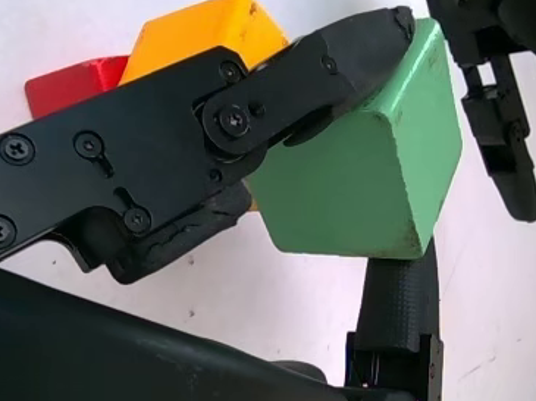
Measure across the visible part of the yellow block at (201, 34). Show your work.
True span: about 4.7 cm
Edge pixels: (135, 42), (277, 26)
Span in the image = sqrt((277 - 135)^2 + (42 - 26)^2) = 143 px
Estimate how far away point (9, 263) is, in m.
0.206
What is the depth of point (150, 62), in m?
0.177
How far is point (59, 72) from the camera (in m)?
0.190
